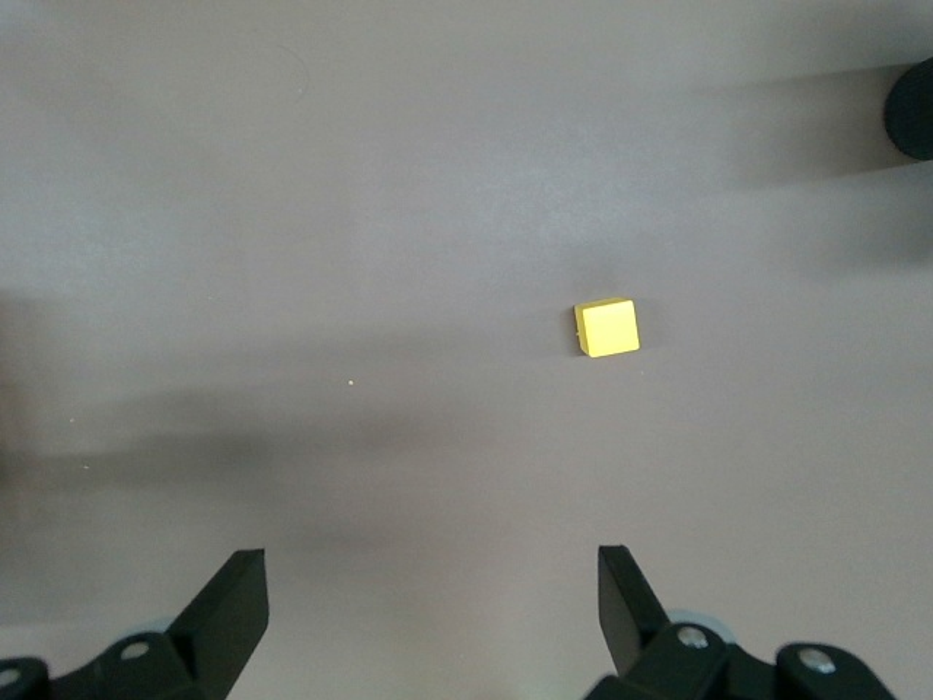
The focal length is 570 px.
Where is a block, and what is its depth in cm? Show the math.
Location: (607, 325)
Edge pixels: (602, 299), (611, 354)
Size in pixels = √((611 - 602)² + (354 - 299)²) = 56 px
Physical size ≈ 5.4 cm
Depth = focal length · physical size / size in pixels = 570 · 5.4 / 56 = 55.0 cm
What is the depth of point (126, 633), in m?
0.659
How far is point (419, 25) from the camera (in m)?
0.551
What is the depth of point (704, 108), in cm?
56.2
